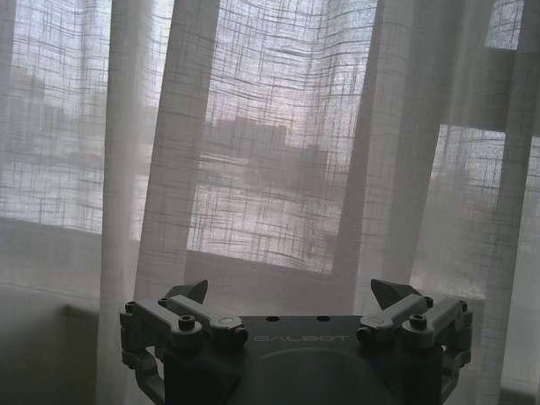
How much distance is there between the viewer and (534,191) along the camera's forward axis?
0.47 m

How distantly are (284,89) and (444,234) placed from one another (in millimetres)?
284

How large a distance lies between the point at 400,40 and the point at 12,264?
0.61 m

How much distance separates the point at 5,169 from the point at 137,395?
0.36 meters

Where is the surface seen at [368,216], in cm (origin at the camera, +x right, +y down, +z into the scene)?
(11.8, 1.7, 41.5)

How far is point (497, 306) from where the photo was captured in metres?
0.42

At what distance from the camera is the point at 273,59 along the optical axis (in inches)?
17.52

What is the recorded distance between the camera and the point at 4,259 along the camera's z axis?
51.5cm

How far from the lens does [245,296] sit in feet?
1.49

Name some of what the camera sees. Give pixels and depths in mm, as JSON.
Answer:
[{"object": "fabric", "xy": [280, 122], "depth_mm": 449}]

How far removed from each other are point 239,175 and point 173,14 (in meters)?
0.20

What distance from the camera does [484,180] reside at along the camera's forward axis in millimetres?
424

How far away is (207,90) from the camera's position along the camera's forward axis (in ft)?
1.38

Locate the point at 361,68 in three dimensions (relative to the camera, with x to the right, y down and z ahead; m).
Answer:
(0.107, -0.157, 0.407)

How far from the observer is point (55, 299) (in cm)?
53.6
